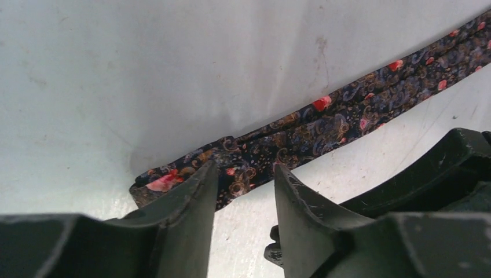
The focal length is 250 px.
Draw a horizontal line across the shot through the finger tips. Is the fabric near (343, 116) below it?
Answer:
no
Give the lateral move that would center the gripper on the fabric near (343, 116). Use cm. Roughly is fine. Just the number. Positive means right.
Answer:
8
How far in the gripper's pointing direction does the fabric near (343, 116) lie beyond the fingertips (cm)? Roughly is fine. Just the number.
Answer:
6
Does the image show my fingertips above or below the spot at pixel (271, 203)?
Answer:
above
